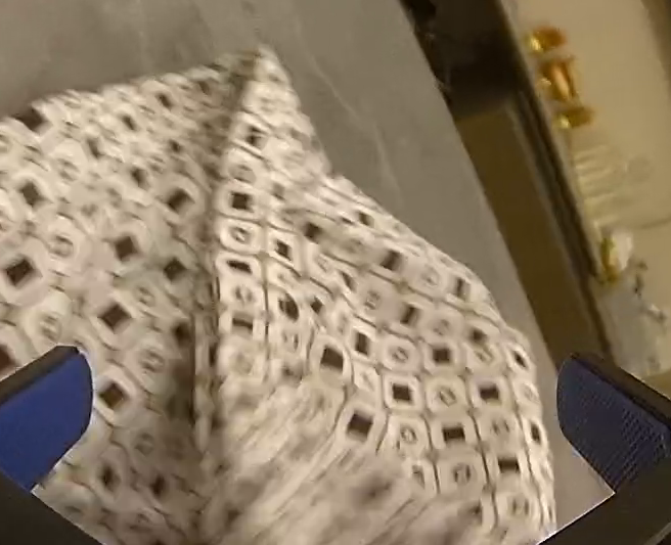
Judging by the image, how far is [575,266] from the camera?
1955 mm

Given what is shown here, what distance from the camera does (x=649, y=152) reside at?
2088mm

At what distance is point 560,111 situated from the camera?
2.063 metres

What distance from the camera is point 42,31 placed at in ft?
0.624

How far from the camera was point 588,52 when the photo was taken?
195.3 cm

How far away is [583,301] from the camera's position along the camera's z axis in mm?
1985

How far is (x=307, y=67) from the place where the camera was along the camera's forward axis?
1.201 ft

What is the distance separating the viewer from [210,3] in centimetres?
28.6

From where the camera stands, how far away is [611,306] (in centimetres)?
226.5
